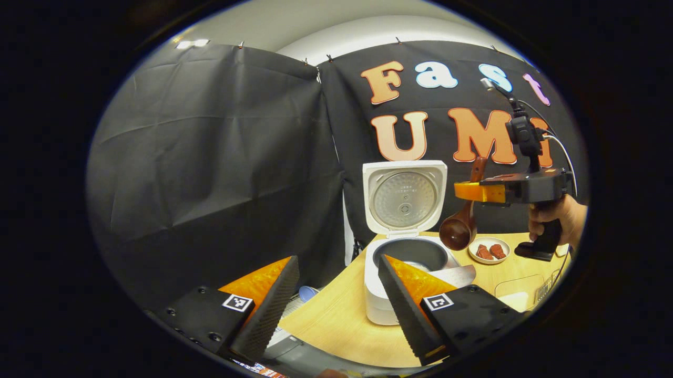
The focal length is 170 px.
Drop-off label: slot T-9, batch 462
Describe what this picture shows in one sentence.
A fisheye view past two gripper jaws shows an open white cooker on a wooden table, with a hand working another gripper that holds a brown ladle, in front of black curtains with colorful letters.

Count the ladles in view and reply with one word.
One

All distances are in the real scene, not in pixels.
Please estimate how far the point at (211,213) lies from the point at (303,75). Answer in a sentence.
It comes to 1126 mm.

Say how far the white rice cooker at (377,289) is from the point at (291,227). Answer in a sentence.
They're about 628 mm apart.

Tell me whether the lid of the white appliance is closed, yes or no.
No, it's open.

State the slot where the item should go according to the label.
The item should go in slot T-9.

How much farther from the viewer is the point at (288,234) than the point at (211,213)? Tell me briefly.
Roughly 316 mm farther from the camera.

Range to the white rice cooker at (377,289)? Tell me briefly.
Maybe 263 mm.

